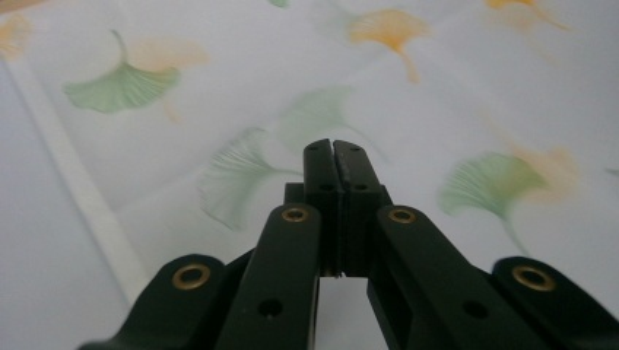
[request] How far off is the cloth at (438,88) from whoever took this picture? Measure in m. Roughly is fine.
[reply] 0.18m.
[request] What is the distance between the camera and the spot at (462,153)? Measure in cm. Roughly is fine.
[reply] 16cm.
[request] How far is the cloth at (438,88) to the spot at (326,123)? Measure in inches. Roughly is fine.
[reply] 3in.
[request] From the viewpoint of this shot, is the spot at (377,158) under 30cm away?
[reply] Yep.
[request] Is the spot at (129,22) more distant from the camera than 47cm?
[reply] Nope.
